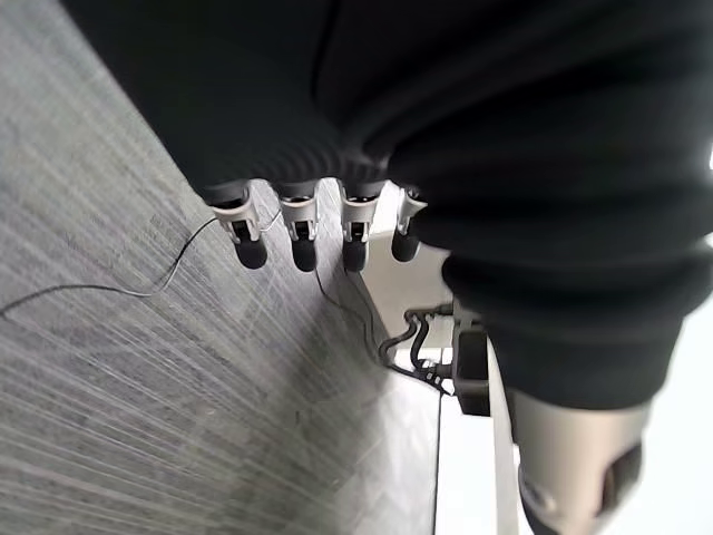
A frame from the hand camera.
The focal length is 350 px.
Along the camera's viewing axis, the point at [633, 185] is 0.063 metres out.
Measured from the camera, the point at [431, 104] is 0.068 metres away.
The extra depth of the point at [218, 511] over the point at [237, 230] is 0.725 metres.
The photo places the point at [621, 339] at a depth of 0.077 metres.
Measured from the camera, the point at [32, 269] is 0.553 metres away.
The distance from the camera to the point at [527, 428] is 0.127 metres.
